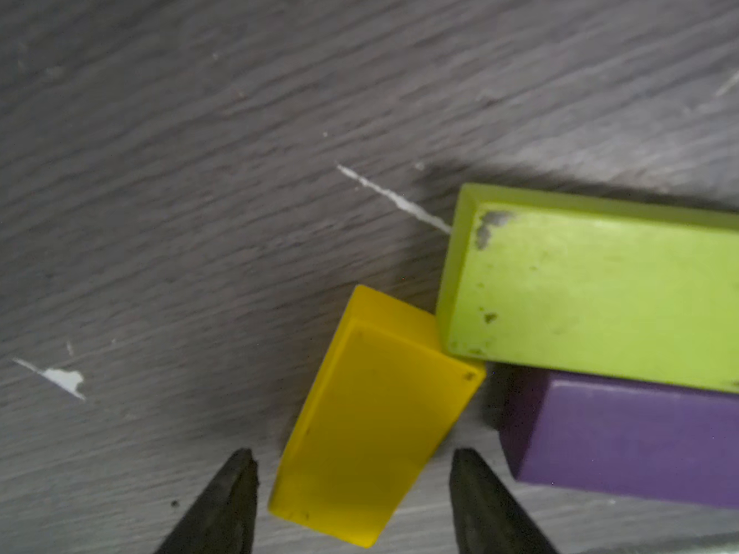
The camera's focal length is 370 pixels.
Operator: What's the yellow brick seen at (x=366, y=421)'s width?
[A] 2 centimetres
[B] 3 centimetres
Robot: B
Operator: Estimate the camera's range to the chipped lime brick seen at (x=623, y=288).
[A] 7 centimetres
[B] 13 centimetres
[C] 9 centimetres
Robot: A
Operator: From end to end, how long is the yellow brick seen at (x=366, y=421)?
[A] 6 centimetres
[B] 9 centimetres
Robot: A
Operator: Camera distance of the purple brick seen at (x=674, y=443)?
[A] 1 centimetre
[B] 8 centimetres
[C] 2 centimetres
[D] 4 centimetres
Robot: B
